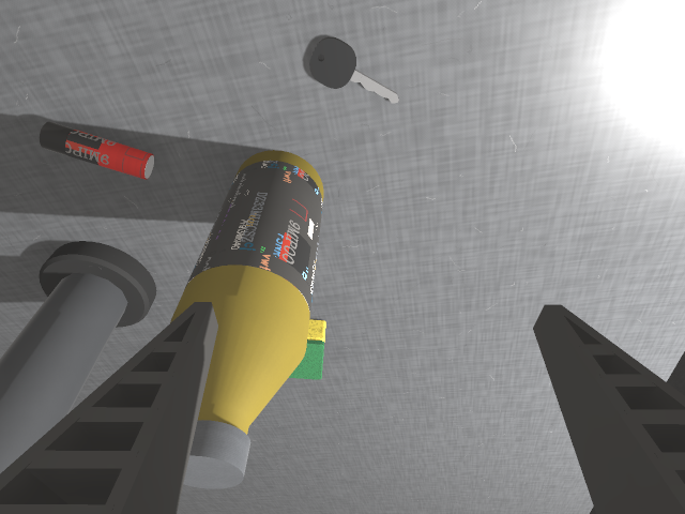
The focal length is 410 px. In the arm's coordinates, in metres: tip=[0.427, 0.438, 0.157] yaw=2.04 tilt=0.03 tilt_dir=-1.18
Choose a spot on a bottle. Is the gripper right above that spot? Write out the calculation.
Bottle: pixel (253, 304)
Where the gripper would land: (365, 73)
Gap right in the image ~ -0.049 m
Gap up in the image ~ -0.054 m
Image right, in the arm's axes = (cos(yaw), sin(yaw)) = (cos(2.04), sin(2.04)) = (-0.452, 0.892)
Image up, in the arm's axes = (-sin(yaw), cos(yaw)) = (-0.892, -0.452)
Move = gap right * image right + gap up * image up = -0.049 * (-0.452, 0.892) + (-0.054) * (-0.892, -0.452) = (0.070, -0.019) m
Goal = tip + move = (0.427, 0.438) + (0.070, -0.019) = (0.497, 0.419) m
Distance to move = sqrt(0.070**2 + (-0.019)**2) = 0.073 m
Lined up (within 0.02 m)? 0.073 >= 0.02, so no
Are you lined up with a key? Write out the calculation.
Key: pixel (343, 67)
Where the gripper would land: (365, 73)
Gap right in the image ~ -0.014 m
Gap up in the image ~ 0.004 m
Image right, in the arm's axes = (cos(yaw), sin(yaw)) = (cos(2.04), sin(2.04)) = (-0.452, 0.892)
Image up, in the arm's axes = (-sin(yaw), cos(yaw)) = (-0.892, -0.452)
Move = gap right * image right + gap up * image up = -0.014 * (-0.452, 0.892) + 0.004 * (-0.892, -0.452) = (0.003, -0.014) m
Goal = tip + move = (0.427, 0.438) + (0.003, -0.014) = (0.430, 0.424) m
Distance to move = sqrt(0.003**2 + (-0.014)**2) = 0.014 m
Lined up (within 0.02 m)? 0.014 < 0.02, so yes
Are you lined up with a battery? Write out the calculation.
Battery: pixel (96, 150)
Where the gripper would land: (365, 73)
Gap right in the image ~ -0.173 m
Gap up in the image ~ -0.046 m
Image right, in the arm's axes = (cos(yaw), sin(yaw)) = (cos(2.04), sin(2.04)) = (-0.452, 0.892)
Image up, in the arm's axes = (-sin(yaw), cos(yaw)) = (-0.892, -0.452)
Move = gap right * image right + gap up * image up = -0.173 * (-0.452, 0.892) + (-0.046) * (-0.892, -0.452) = (0.119, -0.134) m
Goal = tip + move = (0.427, 0.438) + (0.119, -0.134) = (0.546, 0.304) m
Distance to move = sqrt(0.119**2 + (-0.134)**2) = 0.179 m
Lined up (within 0.02 m)? 0.179 >= 0.02, so no
